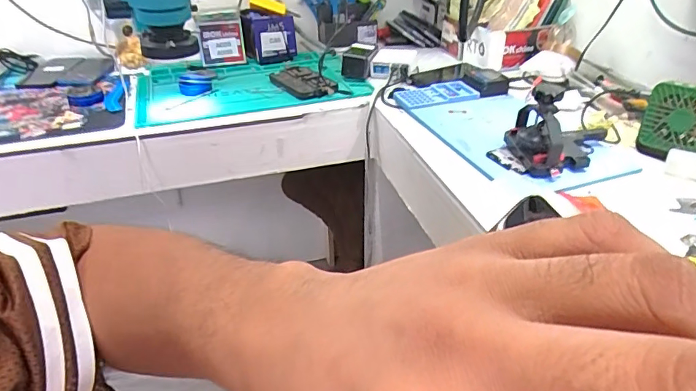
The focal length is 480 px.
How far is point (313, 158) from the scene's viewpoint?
0.914 metres

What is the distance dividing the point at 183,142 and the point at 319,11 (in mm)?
555

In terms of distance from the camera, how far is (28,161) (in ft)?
2.375

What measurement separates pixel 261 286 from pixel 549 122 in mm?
575

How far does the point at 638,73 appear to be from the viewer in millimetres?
859

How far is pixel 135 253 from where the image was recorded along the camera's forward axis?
0.287 m

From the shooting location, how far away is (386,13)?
4.060 feet

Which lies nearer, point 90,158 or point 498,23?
point 90,158

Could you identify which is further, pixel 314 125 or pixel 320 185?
pixel 320 185

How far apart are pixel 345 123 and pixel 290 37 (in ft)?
0.842

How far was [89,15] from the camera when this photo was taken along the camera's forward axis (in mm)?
869

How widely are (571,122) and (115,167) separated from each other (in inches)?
30.64

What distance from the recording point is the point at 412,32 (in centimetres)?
117.6

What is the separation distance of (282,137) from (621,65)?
651mm

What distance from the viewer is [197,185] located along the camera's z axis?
861 mm

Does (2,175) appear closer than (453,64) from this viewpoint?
Yes

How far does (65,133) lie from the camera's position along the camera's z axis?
2.476 feet

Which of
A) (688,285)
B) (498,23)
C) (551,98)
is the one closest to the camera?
(688,285)

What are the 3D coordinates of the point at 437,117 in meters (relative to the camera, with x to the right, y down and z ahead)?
(0.162, -0.140, 0.851)

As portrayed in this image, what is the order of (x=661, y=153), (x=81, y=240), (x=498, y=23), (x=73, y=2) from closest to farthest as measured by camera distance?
(x=81, y=240)
(x=661, y=153)
(x=73, y=2)
(x=498, y=23)

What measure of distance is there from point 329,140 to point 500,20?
0.465 m

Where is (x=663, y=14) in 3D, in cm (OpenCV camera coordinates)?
(51.5, -29.5, 75.4)

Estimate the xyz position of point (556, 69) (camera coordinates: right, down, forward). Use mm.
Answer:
(418, -252, 937)
